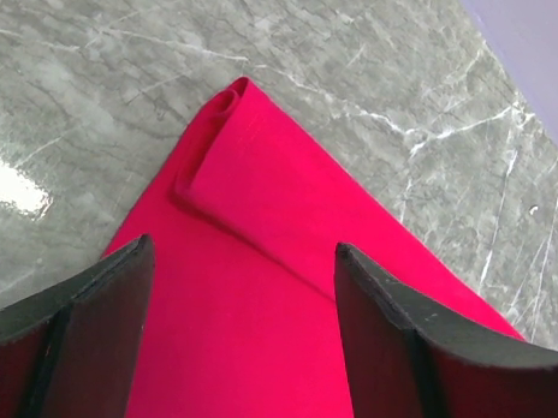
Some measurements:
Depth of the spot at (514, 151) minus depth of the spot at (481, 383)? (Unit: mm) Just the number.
433
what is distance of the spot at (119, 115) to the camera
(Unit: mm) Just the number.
259
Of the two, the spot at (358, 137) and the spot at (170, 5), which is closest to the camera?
spot at (170, 5)
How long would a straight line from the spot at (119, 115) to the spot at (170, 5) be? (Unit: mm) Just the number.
76
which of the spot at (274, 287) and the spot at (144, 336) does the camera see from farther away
spot at (274, 287)
